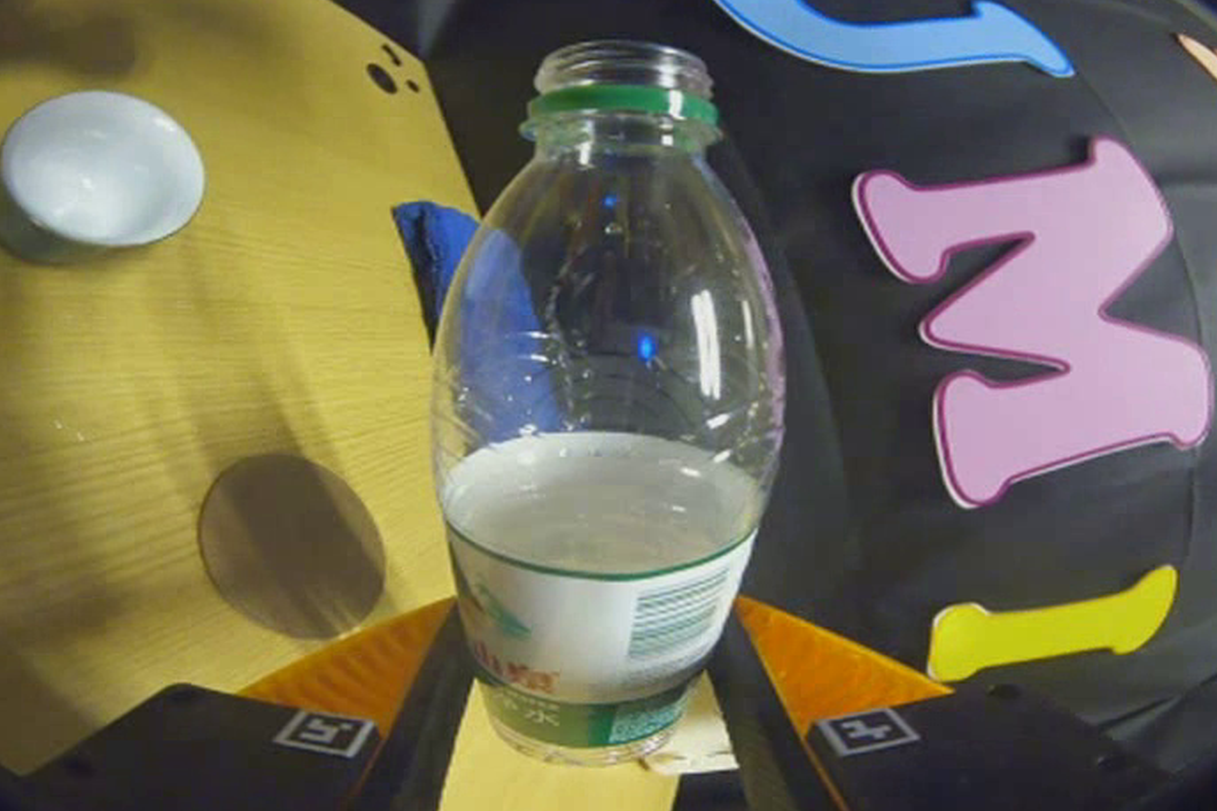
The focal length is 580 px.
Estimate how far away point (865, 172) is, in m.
0.521
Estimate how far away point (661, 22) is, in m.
0.531
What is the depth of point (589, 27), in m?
0.555
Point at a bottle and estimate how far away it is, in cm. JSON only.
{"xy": [608, 356], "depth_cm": 8.5}
